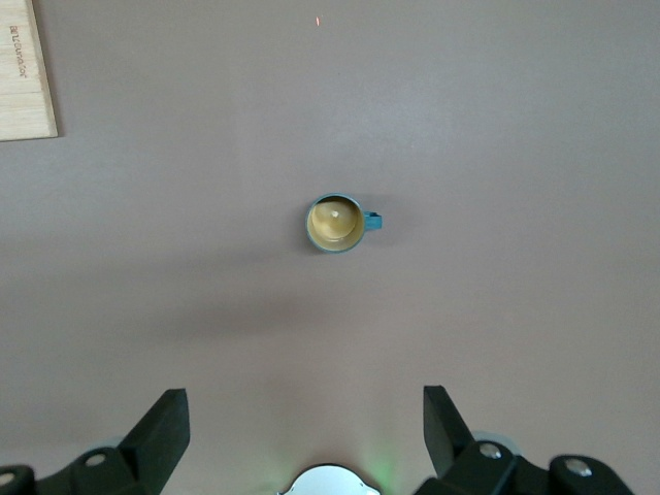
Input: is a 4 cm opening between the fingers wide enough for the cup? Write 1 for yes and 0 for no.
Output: 0
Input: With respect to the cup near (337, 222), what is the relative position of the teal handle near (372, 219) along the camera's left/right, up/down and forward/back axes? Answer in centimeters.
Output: right 5.3 cm, up 0.3 cm, back 2.0 cm
